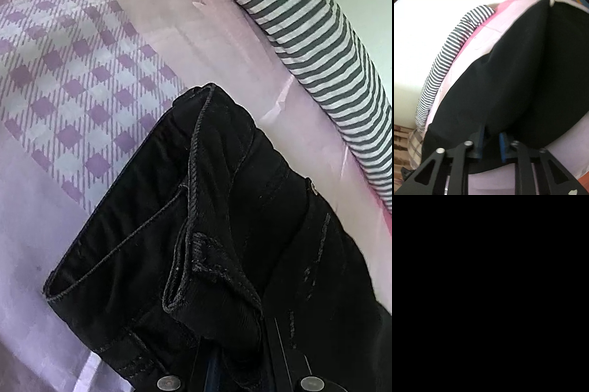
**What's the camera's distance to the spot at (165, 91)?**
0.225m

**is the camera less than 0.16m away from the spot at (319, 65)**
no

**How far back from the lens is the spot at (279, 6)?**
0.313m

